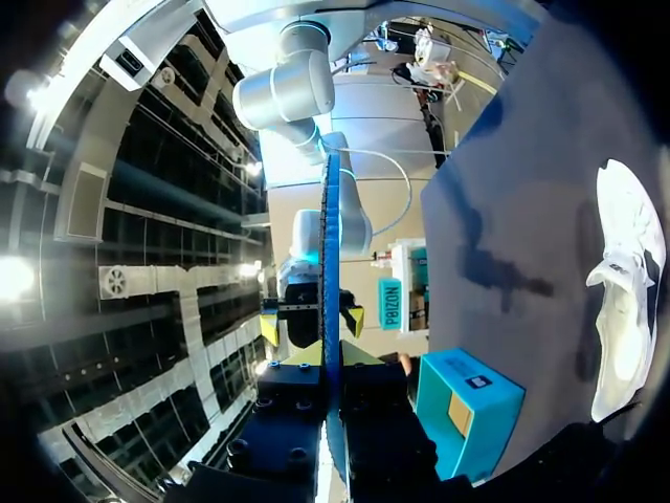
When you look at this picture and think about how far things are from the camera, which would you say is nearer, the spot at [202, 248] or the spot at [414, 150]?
the spot at [414, 150]
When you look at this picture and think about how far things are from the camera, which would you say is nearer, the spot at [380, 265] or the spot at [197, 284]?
the spot at [380, 265]
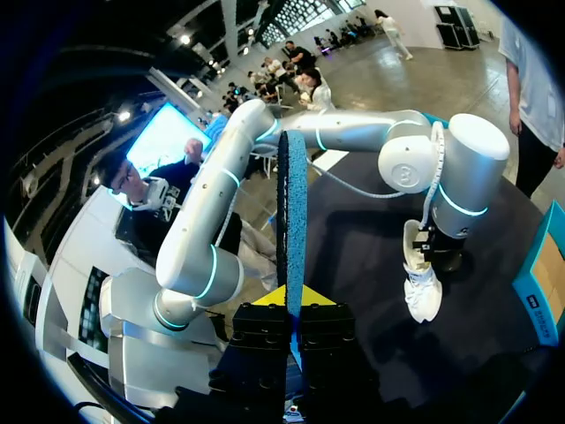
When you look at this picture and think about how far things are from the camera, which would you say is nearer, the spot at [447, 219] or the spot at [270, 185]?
the spot at [447, 219]
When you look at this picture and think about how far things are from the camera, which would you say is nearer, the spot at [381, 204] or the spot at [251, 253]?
the spot at [381, 204]
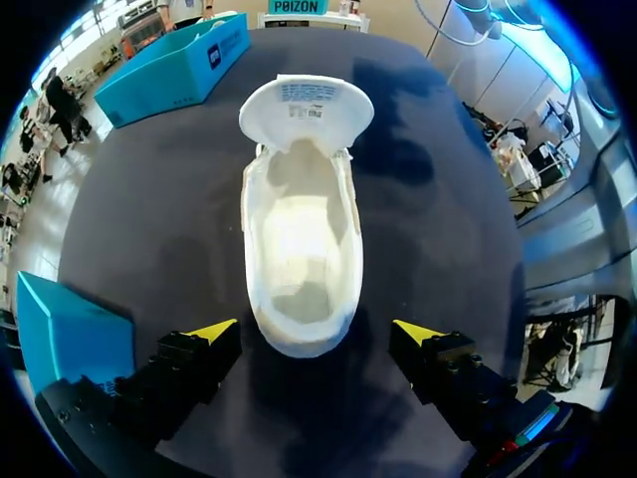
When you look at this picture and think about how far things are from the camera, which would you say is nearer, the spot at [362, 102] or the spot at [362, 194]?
the spot at [362, 102]
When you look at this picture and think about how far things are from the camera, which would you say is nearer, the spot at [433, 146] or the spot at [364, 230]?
the spot at [364, 230]
